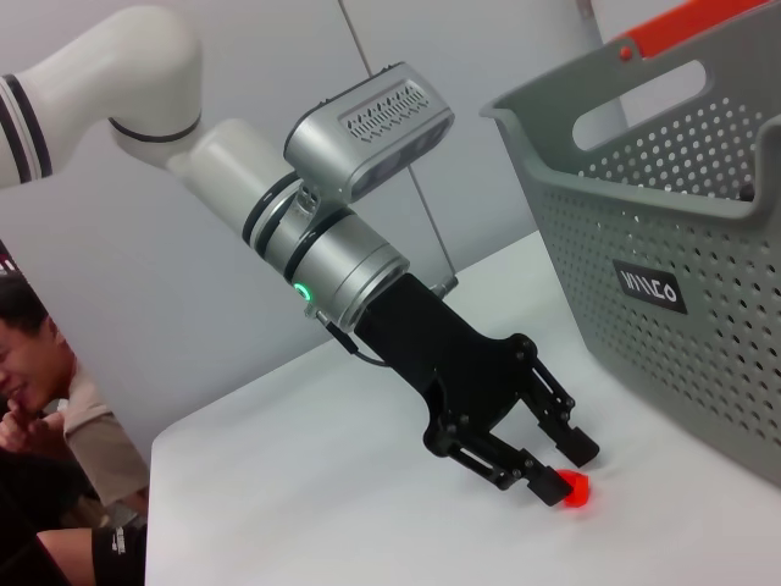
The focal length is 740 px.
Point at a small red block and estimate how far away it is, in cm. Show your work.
Location: (579, 481)
Endpoints: (573, 471), (573, 507)
Size in the image = 507 − 471 = 36 px
True size ≈ 1.9 cm
Depth = focal length × true size / size in the image = 740 × 1.9 / 36 = 39.1 cm
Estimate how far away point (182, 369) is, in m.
0.786
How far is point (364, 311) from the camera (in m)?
0.422
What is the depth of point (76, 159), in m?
0.709
